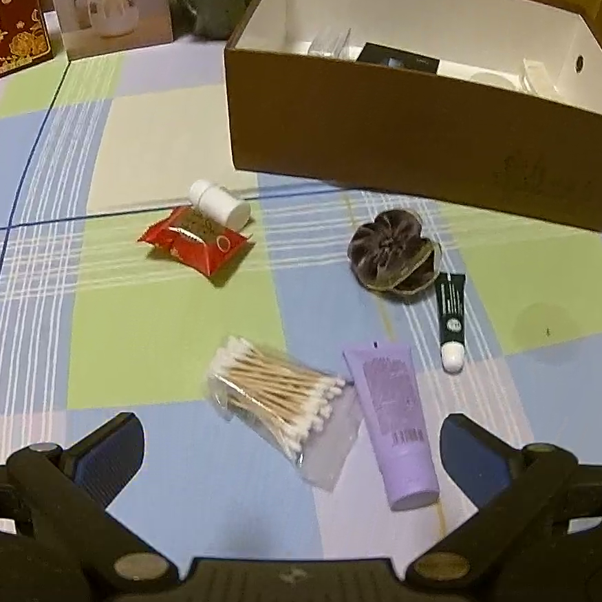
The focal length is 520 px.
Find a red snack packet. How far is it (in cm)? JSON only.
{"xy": [186, 234], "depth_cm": 35.4}
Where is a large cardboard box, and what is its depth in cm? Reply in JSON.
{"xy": [549, 135], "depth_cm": 33.2}
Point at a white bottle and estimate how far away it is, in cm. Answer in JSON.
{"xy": [208, 197], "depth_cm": 38.2}
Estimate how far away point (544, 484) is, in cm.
8.1
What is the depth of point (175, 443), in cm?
29.1
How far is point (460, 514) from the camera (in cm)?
26.7
